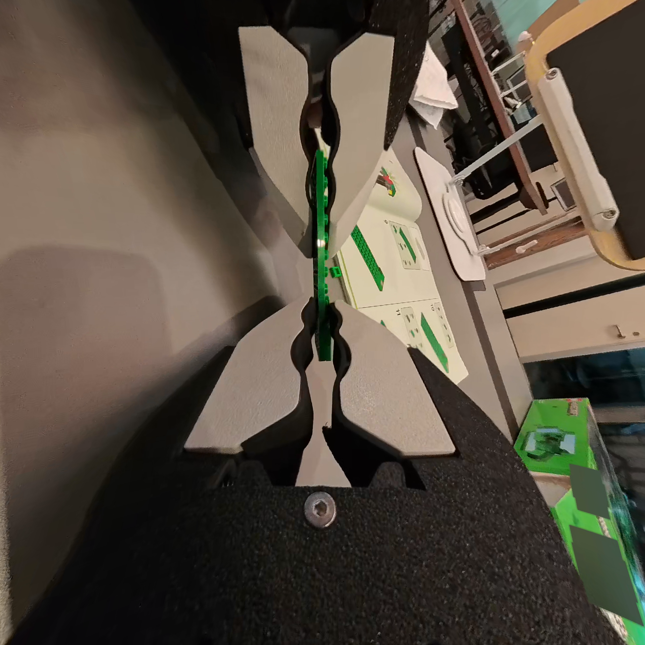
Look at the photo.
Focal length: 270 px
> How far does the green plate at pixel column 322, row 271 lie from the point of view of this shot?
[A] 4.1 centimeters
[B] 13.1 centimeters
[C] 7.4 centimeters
B
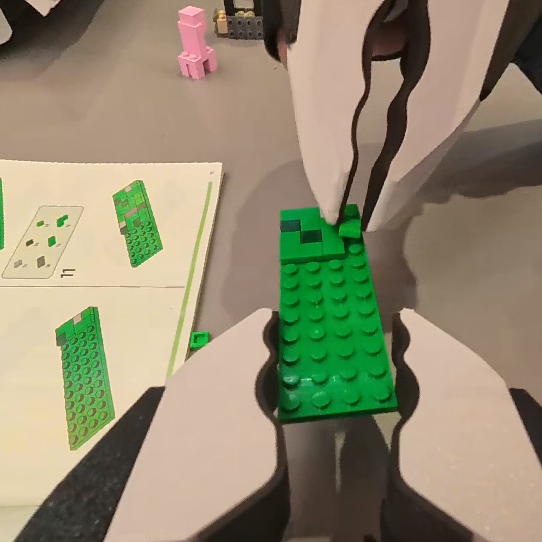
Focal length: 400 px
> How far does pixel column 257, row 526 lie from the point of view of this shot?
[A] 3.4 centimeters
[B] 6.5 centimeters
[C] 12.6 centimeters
B
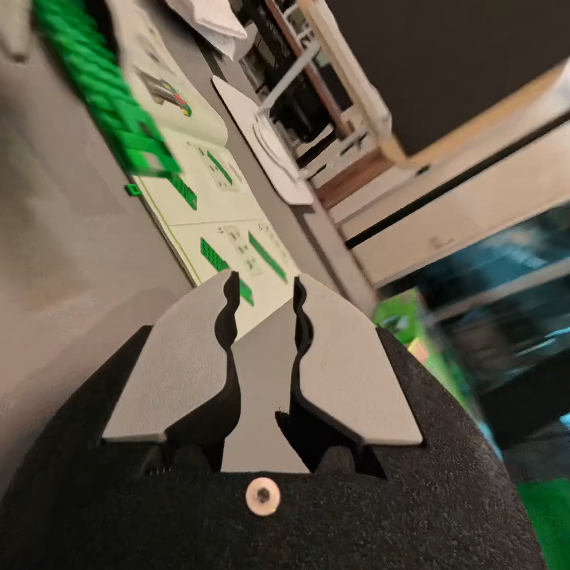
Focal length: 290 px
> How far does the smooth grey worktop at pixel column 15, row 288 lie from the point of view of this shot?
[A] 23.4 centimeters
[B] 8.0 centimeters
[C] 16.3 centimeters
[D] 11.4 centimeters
D
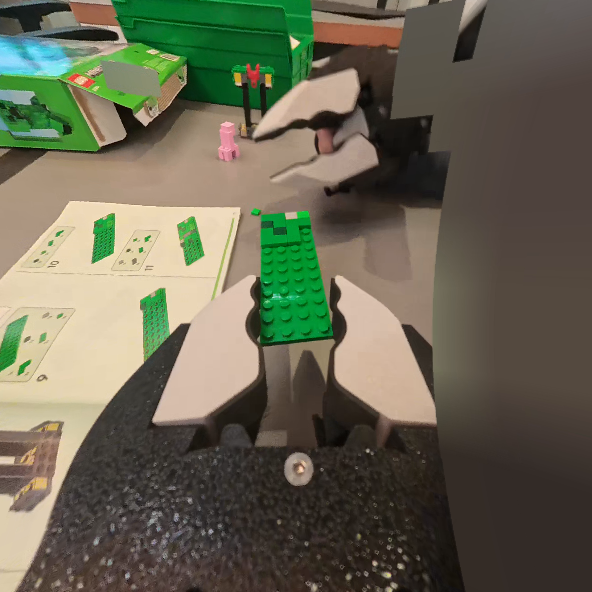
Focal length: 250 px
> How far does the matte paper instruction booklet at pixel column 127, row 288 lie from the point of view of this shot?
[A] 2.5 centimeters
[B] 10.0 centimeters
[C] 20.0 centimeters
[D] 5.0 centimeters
C
